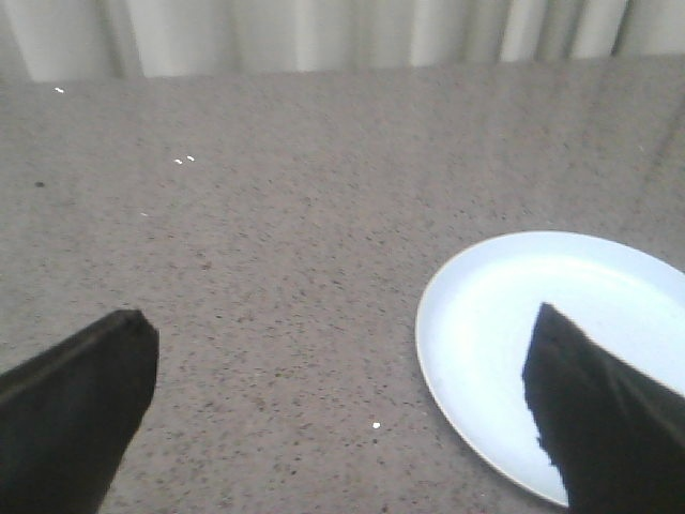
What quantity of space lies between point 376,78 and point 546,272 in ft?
1.045

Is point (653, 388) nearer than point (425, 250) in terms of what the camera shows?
Yes

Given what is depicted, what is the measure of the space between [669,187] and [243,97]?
0.405 meters

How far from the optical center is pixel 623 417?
73 millimetres

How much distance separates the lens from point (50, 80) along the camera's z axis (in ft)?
1.957

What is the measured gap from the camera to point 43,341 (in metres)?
0.325

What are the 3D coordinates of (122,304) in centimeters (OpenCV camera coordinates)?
(-14.4, 4.7, 34.4)

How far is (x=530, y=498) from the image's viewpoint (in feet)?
0.825

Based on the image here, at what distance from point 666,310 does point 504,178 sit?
6.29 inches

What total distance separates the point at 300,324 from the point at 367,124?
0.816ft

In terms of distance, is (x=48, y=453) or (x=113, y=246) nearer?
(x=48, y=453)

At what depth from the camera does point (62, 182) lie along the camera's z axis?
449 mm

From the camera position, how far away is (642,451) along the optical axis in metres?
0.070

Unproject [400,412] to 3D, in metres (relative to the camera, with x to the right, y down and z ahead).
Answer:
(0.031, 0.097, 0.285)

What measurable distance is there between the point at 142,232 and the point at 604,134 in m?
0.411

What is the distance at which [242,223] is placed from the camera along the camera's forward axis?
15.91 inches

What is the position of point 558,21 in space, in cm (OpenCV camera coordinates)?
(24.7, -24.3, 60.8)

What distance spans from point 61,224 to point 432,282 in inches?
11.31

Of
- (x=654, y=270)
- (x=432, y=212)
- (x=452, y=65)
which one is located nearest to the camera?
(x=654, y=270)

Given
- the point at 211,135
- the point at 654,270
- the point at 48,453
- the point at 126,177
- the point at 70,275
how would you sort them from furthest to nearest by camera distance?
the point at 211,135
the point at 126,177
the point at 70,275
the point at 654,270
the point at 48,453

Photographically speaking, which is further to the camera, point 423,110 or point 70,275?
point 423,110

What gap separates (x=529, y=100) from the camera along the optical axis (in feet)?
1.766

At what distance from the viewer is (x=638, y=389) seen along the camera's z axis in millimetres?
72
